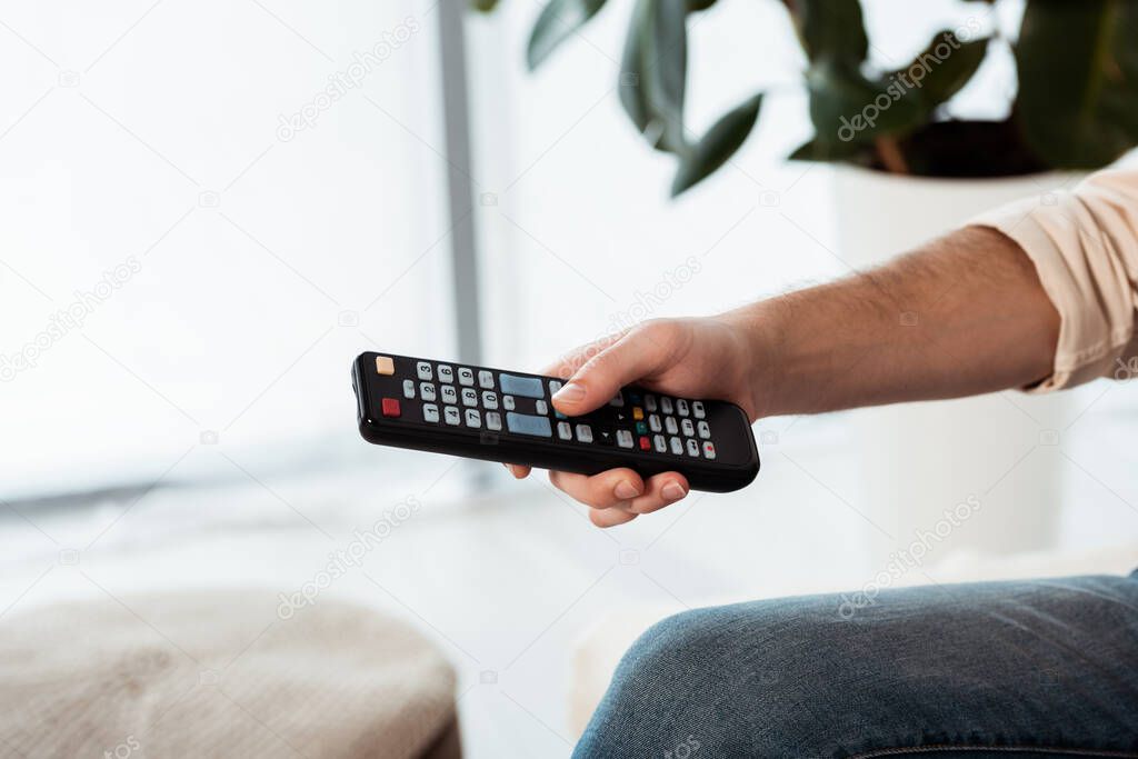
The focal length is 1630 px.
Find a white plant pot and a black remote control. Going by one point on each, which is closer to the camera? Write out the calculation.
White plant pot: at (950, 429), depth ≈ 146.0 cm
Black remote control: at (547, 430), depth ≈ 86.1 cm
Compare the depths: 86.1 < 146.0
Closer: black remote control
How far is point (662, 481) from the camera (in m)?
0.878
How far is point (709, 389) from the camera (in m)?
0.931
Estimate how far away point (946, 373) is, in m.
0.994
